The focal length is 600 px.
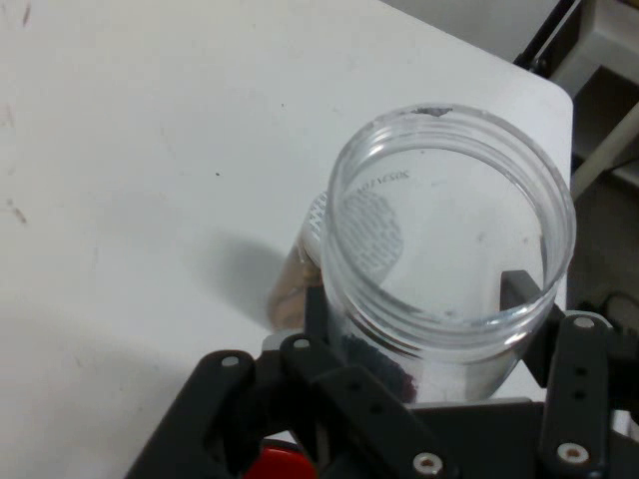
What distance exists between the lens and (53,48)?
540 mm

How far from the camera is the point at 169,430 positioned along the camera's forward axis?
112 mm

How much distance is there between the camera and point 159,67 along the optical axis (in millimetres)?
569

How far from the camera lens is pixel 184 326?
43.5 centimetres

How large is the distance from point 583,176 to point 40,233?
1.08 metres

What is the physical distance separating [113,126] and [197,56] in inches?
4.97

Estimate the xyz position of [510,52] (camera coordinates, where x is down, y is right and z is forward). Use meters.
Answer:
(-0.326, 0.332, 1.062)

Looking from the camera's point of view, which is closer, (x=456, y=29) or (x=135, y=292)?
(x=135, y=292)

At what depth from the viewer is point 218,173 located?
523 millimetres

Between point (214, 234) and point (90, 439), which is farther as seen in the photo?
point (214, 234)

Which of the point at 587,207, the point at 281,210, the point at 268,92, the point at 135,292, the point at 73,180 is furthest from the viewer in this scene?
the point at 587,207

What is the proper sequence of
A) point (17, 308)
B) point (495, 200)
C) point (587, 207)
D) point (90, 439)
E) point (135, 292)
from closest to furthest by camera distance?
point (495, 200)
point (90, 439)
point (17, 308)
point (135, 292)
point (587, 207)

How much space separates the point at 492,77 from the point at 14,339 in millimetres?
591

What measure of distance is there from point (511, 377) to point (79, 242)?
0.35 metres

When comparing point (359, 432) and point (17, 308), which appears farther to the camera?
point (17, 308)

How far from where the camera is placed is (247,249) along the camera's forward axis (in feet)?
1.60

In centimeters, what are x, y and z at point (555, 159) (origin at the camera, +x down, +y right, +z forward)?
(-8.9, 26.2, 67.9)

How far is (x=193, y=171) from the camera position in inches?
20.27

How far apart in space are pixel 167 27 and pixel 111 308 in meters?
0.31

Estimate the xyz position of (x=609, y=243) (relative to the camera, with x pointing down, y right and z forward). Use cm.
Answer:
(1.2, 68.8, 145.2)

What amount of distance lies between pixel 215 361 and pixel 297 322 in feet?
0.96

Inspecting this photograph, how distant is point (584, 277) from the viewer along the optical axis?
1.37 meters

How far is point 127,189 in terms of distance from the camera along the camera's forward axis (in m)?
0.48
